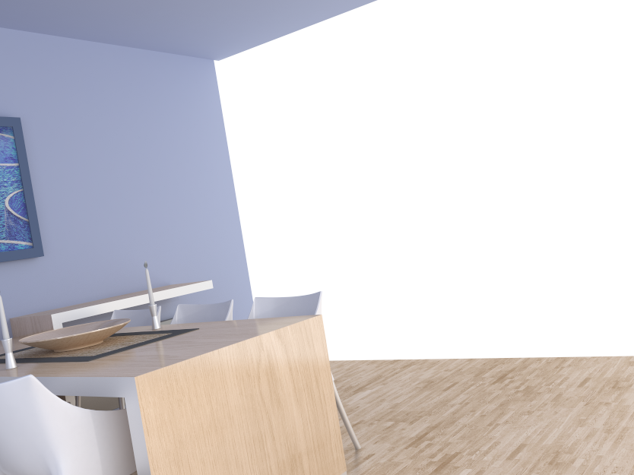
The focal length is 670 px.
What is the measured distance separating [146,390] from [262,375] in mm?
549

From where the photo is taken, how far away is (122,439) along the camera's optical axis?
226 centimetres

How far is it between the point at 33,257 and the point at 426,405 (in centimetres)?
262

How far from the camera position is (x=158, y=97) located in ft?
17.8

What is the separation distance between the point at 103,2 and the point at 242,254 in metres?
2.42

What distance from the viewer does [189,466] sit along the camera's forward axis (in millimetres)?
2273

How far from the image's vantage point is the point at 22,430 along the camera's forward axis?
2097 mm

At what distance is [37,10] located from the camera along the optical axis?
14.0ft

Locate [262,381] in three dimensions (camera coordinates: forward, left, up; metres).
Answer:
(2.60, 0.21, -0.55)

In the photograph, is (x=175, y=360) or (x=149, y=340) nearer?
(x=175, y=360)

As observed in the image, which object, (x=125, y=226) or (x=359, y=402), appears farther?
(x=125, y=226)

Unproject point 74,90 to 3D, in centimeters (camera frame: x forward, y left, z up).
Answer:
(483, 171, 104)

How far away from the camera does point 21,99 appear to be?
451 cm

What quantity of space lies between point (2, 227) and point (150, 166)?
1323mm

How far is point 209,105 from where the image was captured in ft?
19.2

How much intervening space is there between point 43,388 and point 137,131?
3432mm

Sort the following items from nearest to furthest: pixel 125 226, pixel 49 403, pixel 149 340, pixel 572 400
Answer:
pixel 49 403, pixel 149 340, pixel 572 400, pixel 125 226

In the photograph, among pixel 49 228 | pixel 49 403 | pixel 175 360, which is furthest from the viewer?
pixel 49 228

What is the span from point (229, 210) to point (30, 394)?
12.8ft

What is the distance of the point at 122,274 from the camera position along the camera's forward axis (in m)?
4.95

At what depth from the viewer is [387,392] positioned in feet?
13.9

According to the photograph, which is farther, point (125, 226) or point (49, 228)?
point (125, 226)

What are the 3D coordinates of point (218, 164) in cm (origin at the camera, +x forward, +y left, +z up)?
(587, 85, 63)
